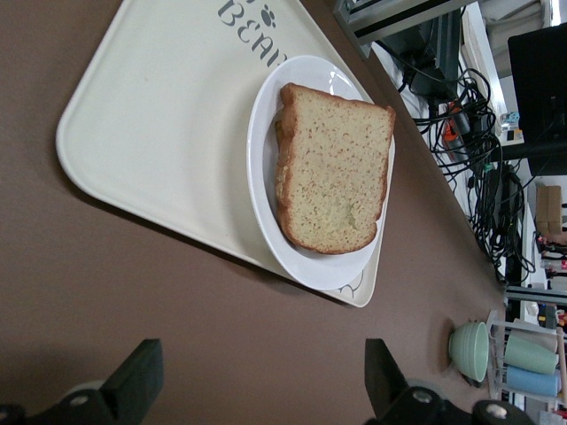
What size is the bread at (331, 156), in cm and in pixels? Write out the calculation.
Actual size: about 14.2 cm
Endpoints: (320, 252), (338, 96)
Apparent size = sqrt((338 - 320)^2 + (252 - 96)^2) = 157 px
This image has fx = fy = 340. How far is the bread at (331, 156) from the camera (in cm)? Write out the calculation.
Distance from the camera = focal length * actual size / apparent size = 340 * 14.2 / 157 = 30.8 cm
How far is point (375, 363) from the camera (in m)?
0.130
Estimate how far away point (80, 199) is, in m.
0.198
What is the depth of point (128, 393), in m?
0.118
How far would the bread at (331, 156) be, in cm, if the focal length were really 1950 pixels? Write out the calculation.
Distance from the camera = focal length * actual size / apparent size = 1950 * 14.2 / 157 = 176.4 cm
